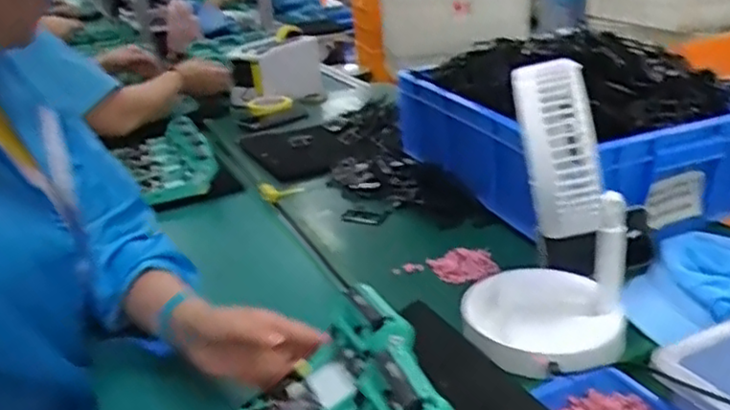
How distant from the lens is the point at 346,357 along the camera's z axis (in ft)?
1.866

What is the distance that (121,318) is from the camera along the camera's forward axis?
2.415 feet

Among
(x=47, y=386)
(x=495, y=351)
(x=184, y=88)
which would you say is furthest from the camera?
(x=184, y=88)

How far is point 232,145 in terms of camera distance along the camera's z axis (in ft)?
4.334

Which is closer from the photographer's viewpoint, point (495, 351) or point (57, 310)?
point (495, 351)

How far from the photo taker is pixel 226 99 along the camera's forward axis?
1.613 m

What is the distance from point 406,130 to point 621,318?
581mm

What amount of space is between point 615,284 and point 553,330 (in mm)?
76

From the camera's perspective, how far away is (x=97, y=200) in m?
0.779

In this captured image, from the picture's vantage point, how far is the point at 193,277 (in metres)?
0.821

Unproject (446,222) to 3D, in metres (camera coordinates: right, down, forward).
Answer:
(0.124, 0.027, 1.027)

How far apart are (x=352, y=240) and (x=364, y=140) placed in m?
0.239

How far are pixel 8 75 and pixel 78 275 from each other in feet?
0.767

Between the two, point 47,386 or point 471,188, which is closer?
point 47,386

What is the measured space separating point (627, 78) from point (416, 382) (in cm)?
61.6

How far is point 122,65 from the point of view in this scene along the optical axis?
144.6 centimetres

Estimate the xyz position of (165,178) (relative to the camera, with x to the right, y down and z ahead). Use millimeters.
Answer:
(-343, -45, 1165)

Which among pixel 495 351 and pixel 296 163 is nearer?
pixel 495 351

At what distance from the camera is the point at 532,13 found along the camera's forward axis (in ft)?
8.820

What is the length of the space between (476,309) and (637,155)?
26.3 centimetres

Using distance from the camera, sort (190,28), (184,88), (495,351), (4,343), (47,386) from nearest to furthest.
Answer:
(4,343) → (47,386) → (495,351) → (184,88) → (190,28)

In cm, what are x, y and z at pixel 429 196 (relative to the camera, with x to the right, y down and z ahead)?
(9.8, -1.2, 103.2)

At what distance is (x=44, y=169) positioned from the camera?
675 mm
